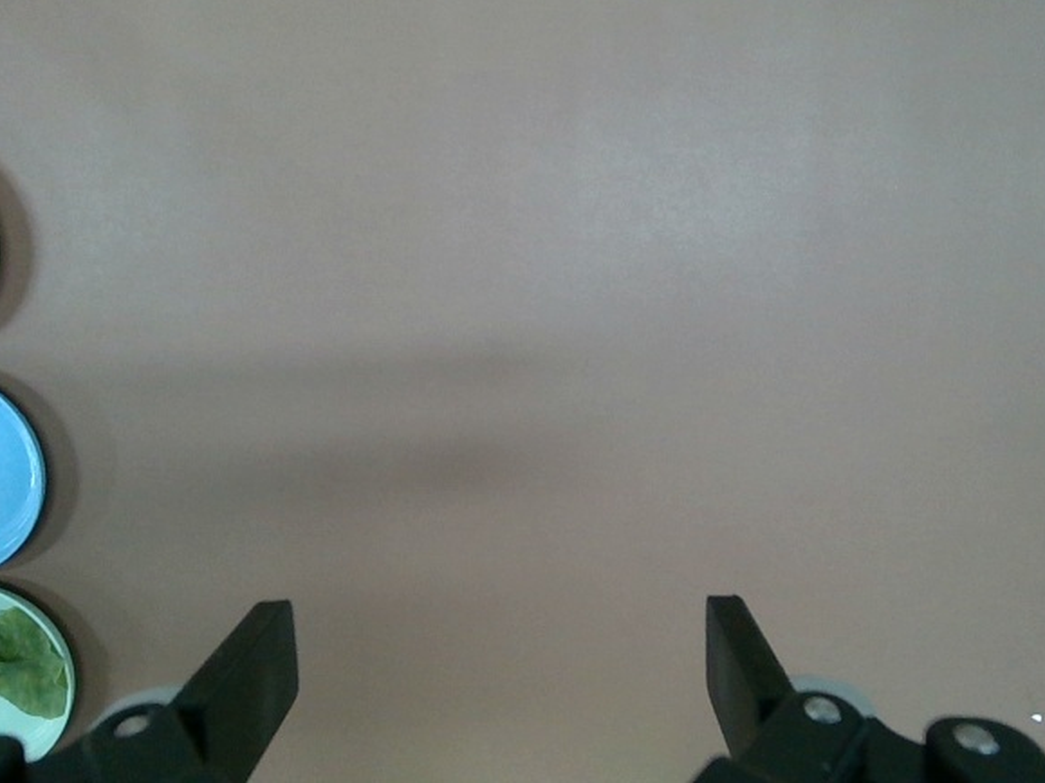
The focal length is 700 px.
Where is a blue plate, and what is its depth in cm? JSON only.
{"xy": [6, 459], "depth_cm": 63.0}
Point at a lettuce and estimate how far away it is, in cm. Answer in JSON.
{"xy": [13, 661], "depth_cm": 64.8}
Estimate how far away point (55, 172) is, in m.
0.61
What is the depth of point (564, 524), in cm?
63.7
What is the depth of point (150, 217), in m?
0.61
